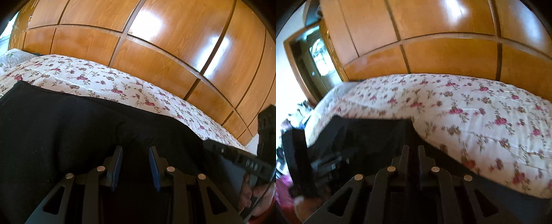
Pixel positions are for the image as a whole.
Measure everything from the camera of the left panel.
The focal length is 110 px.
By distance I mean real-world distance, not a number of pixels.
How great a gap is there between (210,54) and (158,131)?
0.474m

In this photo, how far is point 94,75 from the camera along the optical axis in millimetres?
264

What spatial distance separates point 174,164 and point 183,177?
74 mm

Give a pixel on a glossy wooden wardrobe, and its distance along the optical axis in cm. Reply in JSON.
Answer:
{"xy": [155, 43], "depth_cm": 34.0}

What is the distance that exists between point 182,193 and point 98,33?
52.3 cm

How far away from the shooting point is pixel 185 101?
42.6 centimetres

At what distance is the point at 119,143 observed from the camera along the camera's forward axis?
121 millimetres

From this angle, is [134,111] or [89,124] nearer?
[89,124]

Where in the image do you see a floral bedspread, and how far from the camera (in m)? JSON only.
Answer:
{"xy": [96, 80], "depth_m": 0.246}

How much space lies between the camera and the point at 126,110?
0.531 feet

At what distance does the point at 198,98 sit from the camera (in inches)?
18.28

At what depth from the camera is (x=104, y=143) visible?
0.366ft

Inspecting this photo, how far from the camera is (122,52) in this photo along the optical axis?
1.222 ft

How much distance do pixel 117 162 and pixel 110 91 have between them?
188mm

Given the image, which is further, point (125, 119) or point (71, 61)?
point (71, 61)

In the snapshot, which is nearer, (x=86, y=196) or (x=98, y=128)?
(x=86, y=196)

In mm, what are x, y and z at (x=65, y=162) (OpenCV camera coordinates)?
(-66, 40, 76)

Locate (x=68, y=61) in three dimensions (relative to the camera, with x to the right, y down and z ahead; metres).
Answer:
(-0.240, -0.204, 0.274)

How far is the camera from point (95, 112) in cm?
12.4
